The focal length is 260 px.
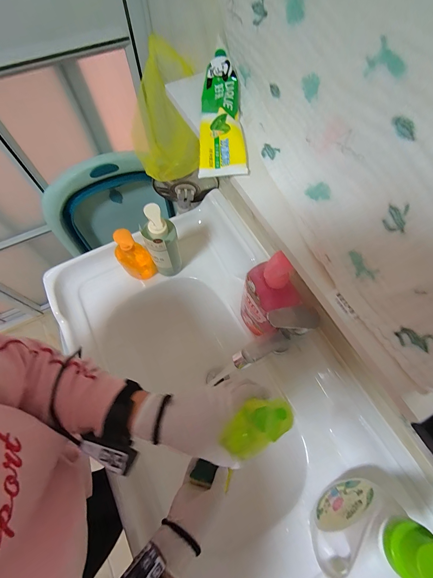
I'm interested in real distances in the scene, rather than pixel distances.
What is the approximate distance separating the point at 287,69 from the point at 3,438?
1.495ft

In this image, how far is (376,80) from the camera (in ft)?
0.62

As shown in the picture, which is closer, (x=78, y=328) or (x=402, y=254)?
(x=402, y=254)

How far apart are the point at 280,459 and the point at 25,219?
41.70 inches

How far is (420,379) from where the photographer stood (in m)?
0.21

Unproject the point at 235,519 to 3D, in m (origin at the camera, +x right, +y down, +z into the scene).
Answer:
(0.036, 0.435, 0.496)

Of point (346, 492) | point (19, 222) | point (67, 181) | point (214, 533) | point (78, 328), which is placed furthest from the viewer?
point (19, 222)

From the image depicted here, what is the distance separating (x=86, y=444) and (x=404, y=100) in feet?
1.51

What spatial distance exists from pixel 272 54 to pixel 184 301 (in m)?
0.51

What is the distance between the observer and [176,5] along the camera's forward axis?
0.62 meters

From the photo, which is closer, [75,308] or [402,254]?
[402,254]

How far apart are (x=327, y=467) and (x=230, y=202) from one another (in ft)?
2.00

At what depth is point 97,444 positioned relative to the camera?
12.87 inches

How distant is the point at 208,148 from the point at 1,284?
1.25 meters

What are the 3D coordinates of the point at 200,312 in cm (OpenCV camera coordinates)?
(-4.2, 6.1, 67.9)

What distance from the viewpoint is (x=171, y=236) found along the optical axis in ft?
1.72

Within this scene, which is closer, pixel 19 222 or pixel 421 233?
pixel 421 233

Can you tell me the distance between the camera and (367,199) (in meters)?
0.23

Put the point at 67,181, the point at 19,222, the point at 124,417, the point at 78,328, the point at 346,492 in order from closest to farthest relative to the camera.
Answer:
the point at 124,417 → the point at 346,492 → the point at 78,328 → the point at 67,181 → the point at 19,222

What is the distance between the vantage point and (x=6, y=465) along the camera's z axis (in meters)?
0.23

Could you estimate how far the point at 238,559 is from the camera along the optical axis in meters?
0.46

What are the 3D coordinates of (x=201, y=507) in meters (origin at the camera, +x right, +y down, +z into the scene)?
(-0.022, 0.335, 0.402)

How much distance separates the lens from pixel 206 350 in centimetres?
66.5
